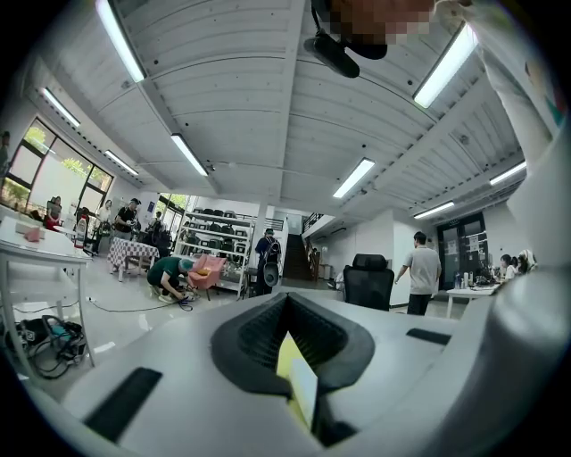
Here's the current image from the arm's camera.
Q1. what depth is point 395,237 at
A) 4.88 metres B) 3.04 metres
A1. B

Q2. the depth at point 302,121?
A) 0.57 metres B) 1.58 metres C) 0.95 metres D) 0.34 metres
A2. B

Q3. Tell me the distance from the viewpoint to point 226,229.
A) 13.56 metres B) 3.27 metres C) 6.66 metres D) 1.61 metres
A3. B

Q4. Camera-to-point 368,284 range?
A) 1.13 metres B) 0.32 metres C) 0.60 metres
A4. A

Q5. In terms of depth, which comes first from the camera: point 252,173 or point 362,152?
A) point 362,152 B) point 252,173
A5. A

